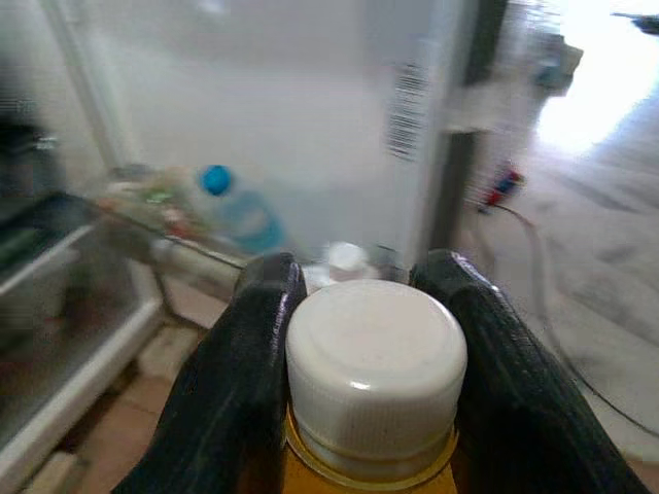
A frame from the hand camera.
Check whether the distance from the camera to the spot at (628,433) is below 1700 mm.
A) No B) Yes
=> B) Yes
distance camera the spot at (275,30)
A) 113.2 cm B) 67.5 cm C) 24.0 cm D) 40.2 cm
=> D) 40.2 cm
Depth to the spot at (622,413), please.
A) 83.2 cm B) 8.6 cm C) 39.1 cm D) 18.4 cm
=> A) 83.2 cm
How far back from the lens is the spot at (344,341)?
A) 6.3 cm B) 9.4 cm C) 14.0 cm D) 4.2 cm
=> A) 6.3 cm
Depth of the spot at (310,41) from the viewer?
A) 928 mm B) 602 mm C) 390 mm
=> C) 390 mm
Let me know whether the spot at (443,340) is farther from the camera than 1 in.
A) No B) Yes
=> B) Yes
